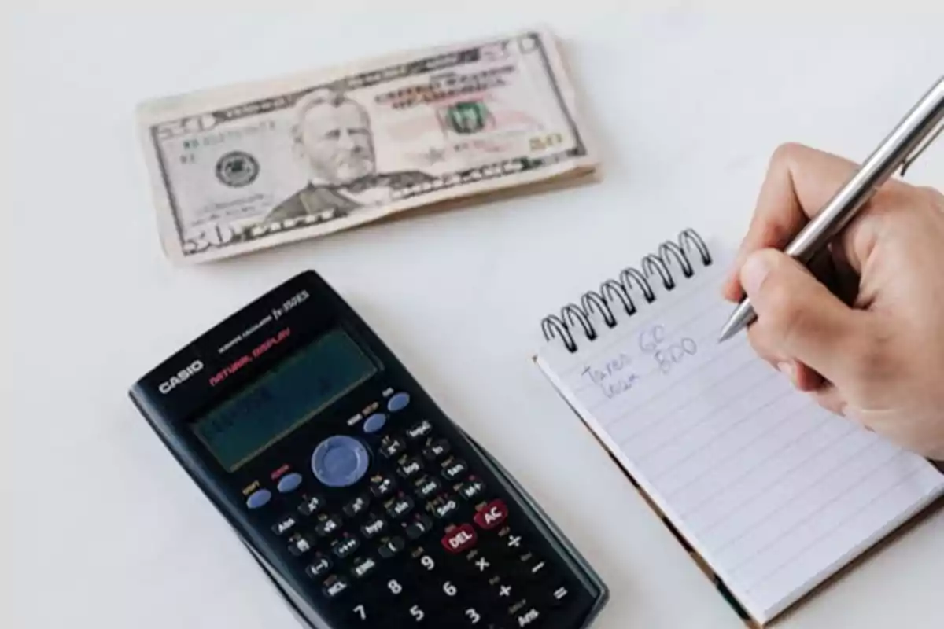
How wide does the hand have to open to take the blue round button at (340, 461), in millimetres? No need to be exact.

18 mm

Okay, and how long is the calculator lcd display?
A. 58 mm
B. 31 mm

A.

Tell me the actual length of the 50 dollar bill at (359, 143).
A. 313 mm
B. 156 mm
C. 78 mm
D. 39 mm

B.

